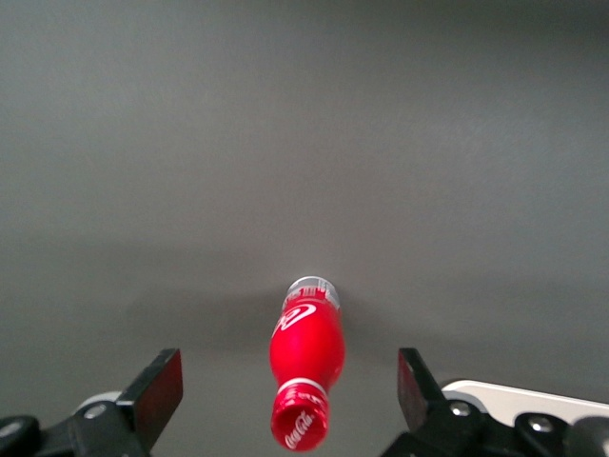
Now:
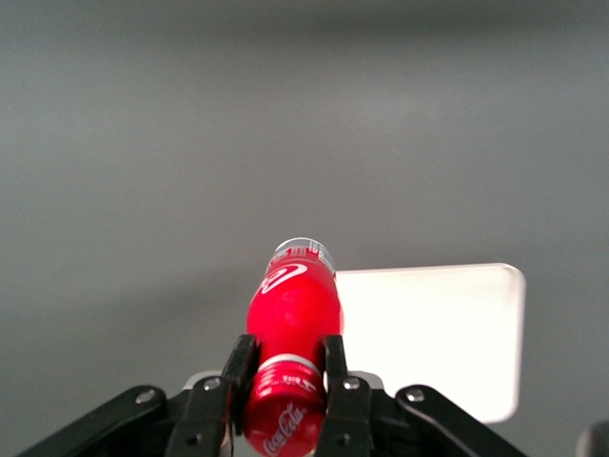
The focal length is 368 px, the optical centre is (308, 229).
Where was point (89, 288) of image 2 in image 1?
[173, 322]
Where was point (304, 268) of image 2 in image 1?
moved
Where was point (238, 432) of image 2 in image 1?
on the gripper
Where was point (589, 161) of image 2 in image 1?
out of view
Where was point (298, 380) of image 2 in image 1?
moved
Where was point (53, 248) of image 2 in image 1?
[139, 261]
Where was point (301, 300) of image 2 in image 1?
moved
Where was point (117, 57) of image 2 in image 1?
[280, 19]
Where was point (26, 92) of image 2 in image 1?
[151, 49]
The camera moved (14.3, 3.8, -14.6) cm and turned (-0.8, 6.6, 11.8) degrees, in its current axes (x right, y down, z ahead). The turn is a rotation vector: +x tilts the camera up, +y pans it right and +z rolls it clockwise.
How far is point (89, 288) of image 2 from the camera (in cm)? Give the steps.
Match in image 1: (173, 322)
Lens distortion: small
With the camera's turn undone = (173, 322) rotated by (0.8, -6.6, -11.8) degrees = (146, 352)
Shift in y = 352 - 288 = 64 px
Pixels from centre = 352 - 229 = 123 px
Depth = (focal length * move down - pixels from centre * move ahead) / shift = (368 * 3.8 - 123 * (-14.6)) / 64 = (1398.4 - (-1795.8)) / 64 = 3194.2 / 64 = 49.9 cm
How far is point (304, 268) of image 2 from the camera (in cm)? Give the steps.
Match in image 1: it moved, so can't triangulate
Estimated depth ≈ 20.0 cm
